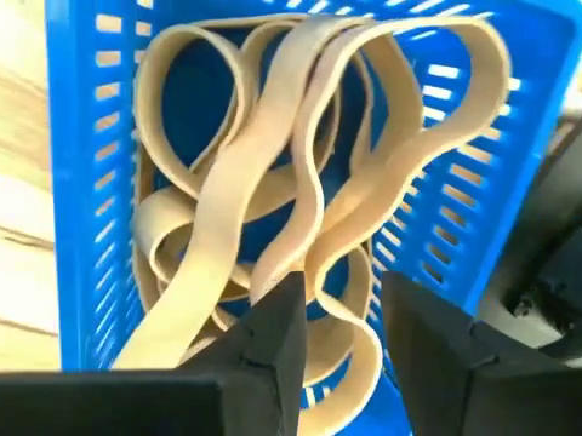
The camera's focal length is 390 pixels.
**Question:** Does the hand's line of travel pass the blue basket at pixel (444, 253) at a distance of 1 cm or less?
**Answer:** No

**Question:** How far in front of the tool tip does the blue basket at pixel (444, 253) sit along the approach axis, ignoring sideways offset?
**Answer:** Around 0.025 m to go.

